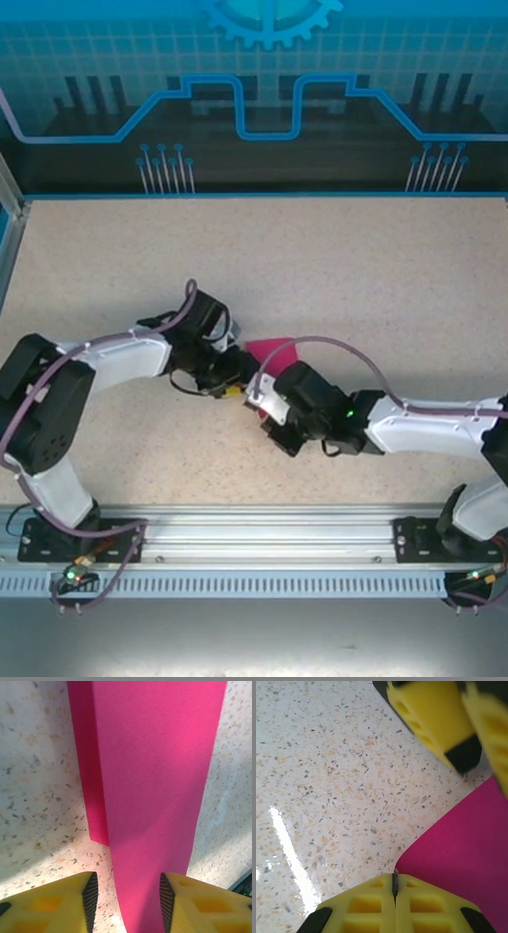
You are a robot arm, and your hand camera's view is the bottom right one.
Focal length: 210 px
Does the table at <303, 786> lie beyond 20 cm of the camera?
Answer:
No
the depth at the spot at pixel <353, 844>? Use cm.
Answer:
13.7
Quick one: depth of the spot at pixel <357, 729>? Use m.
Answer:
0.157
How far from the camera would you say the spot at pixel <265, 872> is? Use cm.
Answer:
13.5
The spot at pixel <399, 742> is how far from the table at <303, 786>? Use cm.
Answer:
7.7
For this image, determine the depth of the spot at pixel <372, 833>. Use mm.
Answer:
138
